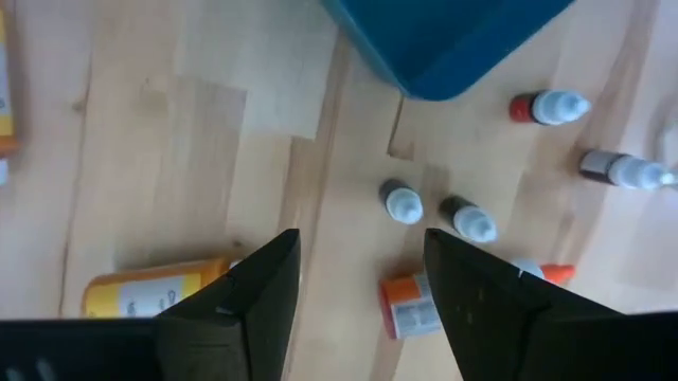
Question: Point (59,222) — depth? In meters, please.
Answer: Along the camera's viewing axis, point (59,222) is 0.210 m out.

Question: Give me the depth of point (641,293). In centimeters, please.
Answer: Point (641,293) sits 23.7 cm from the camera.

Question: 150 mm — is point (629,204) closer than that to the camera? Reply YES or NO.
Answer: NO.

